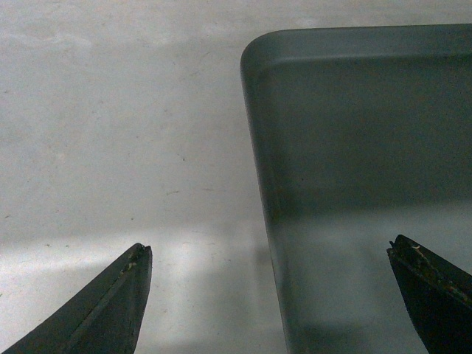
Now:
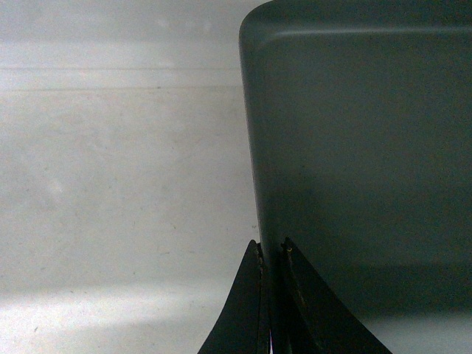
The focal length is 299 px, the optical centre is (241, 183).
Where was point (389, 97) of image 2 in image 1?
out of view
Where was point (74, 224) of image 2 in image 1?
[47, 159]
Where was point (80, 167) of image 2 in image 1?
[52, 90]
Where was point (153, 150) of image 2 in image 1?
[148, 67]
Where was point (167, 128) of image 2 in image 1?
[165, 41]
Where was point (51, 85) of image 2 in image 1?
out of view
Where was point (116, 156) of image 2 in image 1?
[100, 75]
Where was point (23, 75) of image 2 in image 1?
out of view
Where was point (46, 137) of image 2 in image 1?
[5, 54]
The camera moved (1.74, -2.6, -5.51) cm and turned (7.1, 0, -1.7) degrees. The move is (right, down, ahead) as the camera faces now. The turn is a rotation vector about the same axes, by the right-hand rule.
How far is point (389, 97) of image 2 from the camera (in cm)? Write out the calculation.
Same point in image 1: out of view, so can't triangulate
Depth ≈ 14.8 cm
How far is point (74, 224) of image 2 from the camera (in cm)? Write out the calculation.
Same point in image 1: (47, 159)
Lens distortion: small
Without the rotation = (47, 159) rotated by (-7.1, 0, 1.7) degrees = (48, 190)
Shift in y = 190 - 224 = -34 px
Pixels from centre = 190 - 183 = 7 px
Depth = (focal length · move down - pixels from centre · move ahead) / shift = (299 · (-2.6) - 7 · (-5.51)) / (-34) = (-777.4 - (-38.57)) / (-34) = -738.83 / (-34) = 21.7 cm
